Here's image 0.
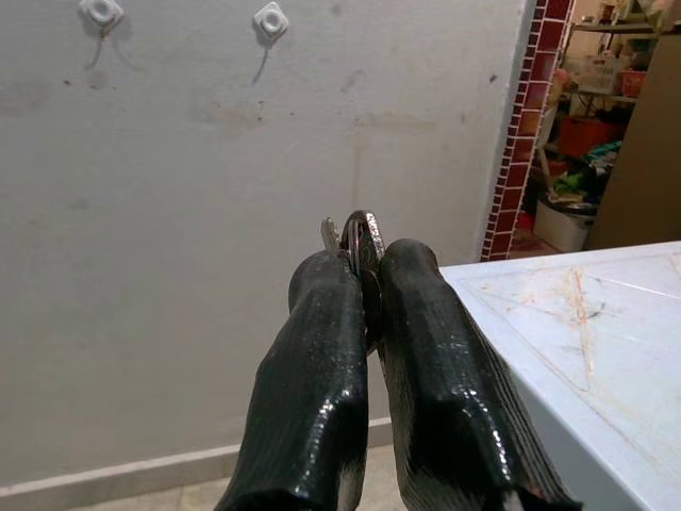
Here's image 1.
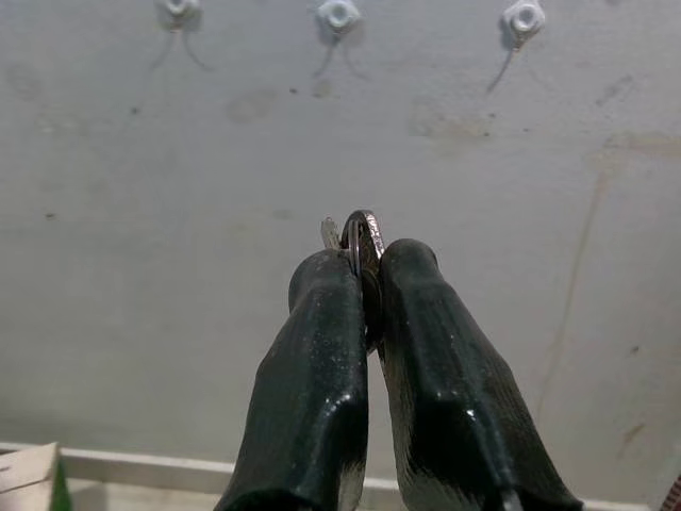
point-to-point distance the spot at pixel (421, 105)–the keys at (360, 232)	55.5 centimetres
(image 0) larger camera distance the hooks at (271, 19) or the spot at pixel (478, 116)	The spot at pixel (478, 116)
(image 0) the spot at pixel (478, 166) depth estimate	90.8 centimetres
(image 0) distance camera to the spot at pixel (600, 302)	43.1 centimetres
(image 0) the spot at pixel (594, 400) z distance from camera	30.6 centimetres
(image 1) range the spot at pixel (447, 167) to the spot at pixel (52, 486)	90.7 centimetres
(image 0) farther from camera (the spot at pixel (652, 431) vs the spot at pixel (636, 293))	The spot at pixel (636, 293)
